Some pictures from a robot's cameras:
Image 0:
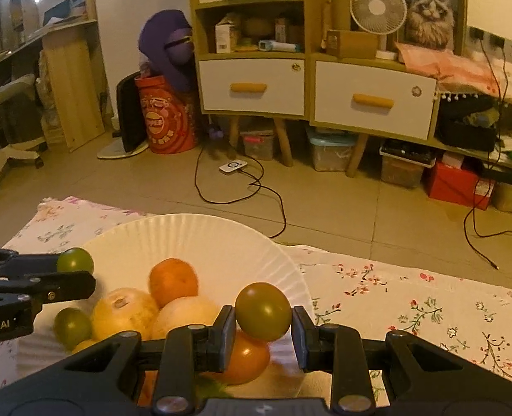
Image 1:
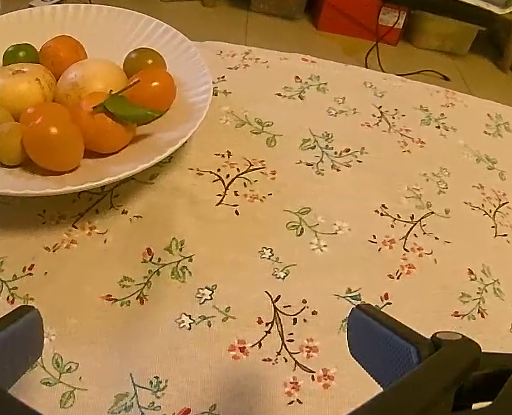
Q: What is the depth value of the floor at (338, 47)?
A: 109.4 cm
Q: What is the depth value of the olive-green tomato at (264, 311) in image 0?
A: 12.9 cm
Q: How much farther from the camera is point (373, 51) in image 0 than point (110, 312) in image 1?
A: 56.8 cm
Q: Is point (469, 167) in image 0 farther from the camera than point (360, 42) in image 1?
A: no
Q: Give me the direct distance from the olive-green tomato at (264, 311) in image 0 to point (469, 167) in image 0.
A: 99.7 cm
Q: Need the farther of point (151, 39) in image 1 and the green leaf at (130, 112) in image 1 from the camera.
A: point (151, 39) in image 1
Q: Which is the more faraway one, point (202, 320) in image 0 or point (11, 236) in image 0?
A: point (11, 236) in image 0
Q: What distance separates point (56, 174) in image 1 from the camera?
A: 24.1 cm
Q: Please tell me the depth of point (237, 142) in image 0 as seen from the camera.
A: 113.8 cm
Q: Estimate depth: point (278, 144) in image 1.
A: 32.7 cm
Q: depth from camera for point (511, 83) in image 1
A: 118.7 cm
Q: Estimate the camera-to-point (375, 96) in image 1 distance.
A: 39.3 cm
